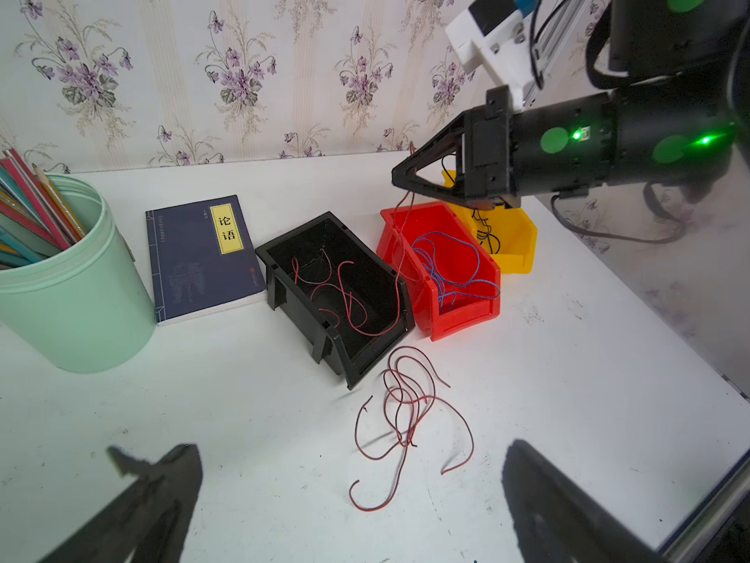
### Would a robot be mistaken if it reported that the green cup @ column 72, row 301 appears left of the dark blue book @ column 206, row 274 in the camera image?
no

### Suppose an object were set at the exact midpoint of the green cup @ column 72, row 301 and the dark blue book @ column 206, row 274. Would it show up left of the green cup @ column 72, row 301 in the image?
no

